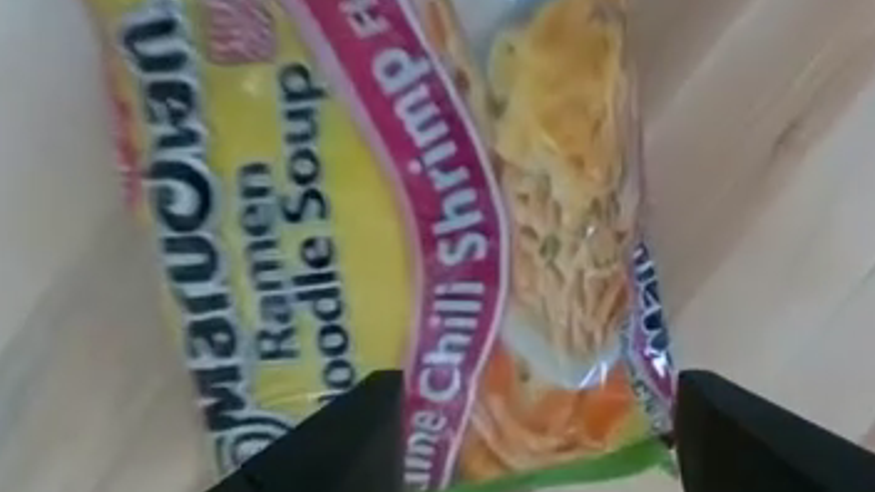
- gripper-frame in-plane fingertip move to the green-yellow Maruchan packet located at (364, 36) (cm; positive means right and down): -2.8, -4.6
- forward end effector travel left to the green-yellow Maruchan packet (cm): 4.6
